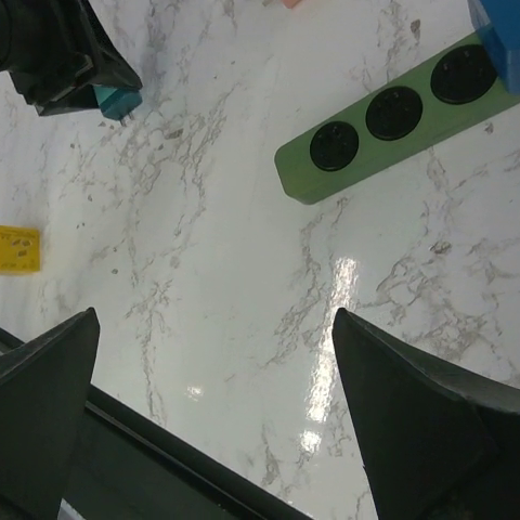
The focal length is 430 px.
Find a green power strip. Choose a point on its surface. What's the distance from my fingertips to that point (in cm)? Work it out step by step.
Where the fingertips would meet: at (214, 320), depth ≈ 14.9 cm
Green power strip: at (341, 152), depth ≈ 30.4 cm
Ahead = object depth - fingertip depth = 30.4 - 14.9 = 15.5 cm
Right of the fingertips ≈ 8.9 cm
Down from the fingertips ≈ -9.9 cm
Straight-line distance = sqrt(ahead^2 + right^2 + down^2) = sqrt(15.5^2 + 8.9^2 + (-9.9)^2) = 20.4 cm
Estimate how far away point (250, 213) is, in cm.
38.4
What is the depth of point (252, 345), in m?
0.374
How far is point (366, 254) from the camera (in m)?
0.320
